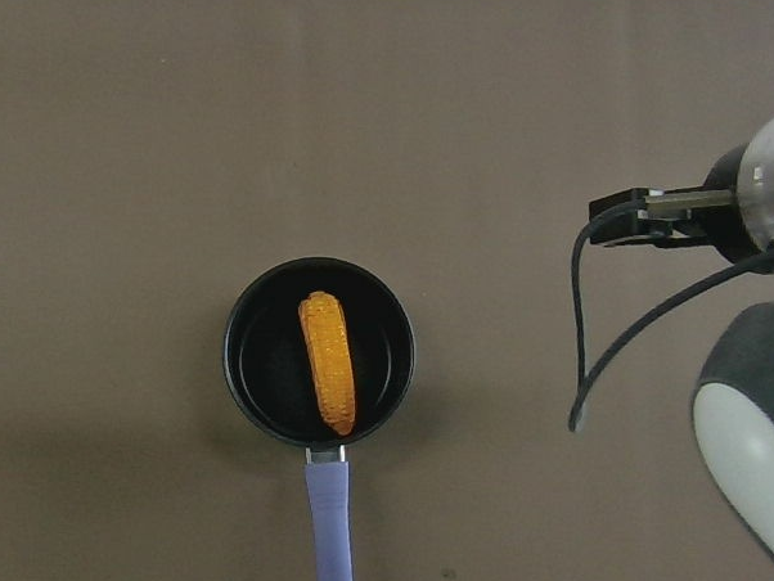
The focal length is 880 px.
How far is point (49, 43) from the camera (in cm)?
92.4
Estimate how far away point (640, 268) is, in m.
0.89
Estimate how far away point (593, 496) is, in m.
0.86
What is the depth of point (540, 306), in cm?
88.9
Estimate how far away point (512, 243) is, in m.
0.89
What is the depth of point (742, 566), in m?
0.85
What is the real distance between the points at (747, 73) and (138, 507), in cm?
77.1
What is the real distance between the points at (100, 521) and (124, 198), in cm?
32.2
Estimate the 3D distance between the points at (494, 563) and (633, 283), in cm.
31.5
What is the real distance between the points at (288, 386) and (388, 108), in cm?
30.8
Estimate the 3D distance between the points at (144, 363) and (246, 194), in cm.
19.9
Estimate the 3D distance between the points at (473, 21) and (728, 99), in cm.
27.8
